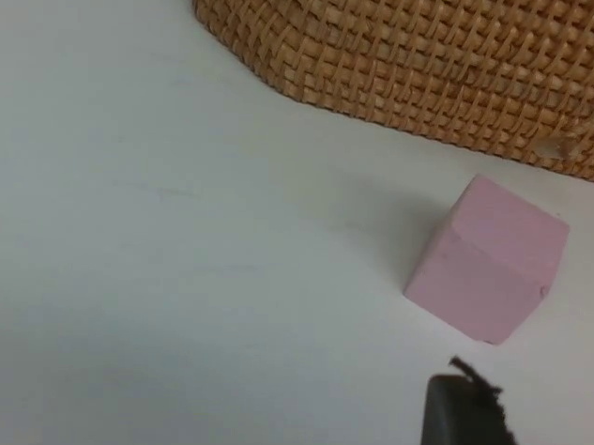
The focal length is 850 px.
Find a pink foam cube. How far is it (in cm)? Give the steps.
Location: (483, 277)
Endpoints: (454, 326), (525, 201)
Span in the image = √((525 − 454)² + (326 − 201)²) = 144 px
Actual span ≈ 4.5 cm
Distance = focal length × actual span / span in the image = 850 × 4.5 / 144 = 26.6 cm
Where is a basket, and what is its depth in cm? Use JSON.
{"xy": [563, 21], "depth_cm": 30.1}
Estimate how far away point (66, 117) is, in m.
0.28
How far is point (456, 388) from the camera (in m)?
0.11
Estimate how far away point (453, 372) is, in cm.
26.2
